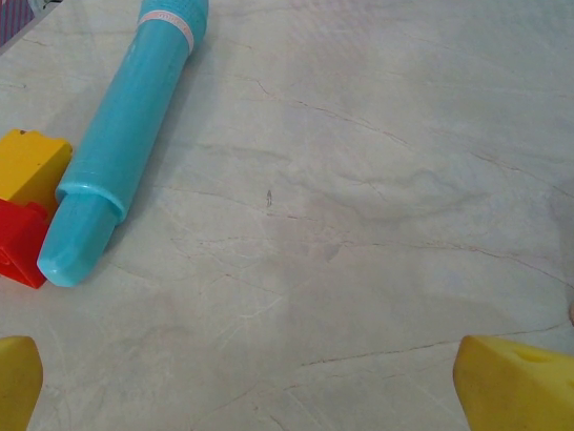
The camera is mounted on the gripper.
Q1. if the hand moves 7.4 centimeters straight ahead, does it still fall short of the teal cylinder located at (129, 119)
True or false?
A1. true

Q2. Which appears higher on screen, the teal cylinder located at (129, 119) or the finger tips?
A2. The teal cylinder located at (129, 119) is higher in the photo.

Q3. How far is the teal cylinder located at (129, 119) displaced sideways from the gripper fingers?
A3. About 0.056 meters left.

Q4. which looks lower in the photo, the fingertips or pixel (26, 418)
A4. In the photo, pixel (26, 418) appears lower than the fingertips.

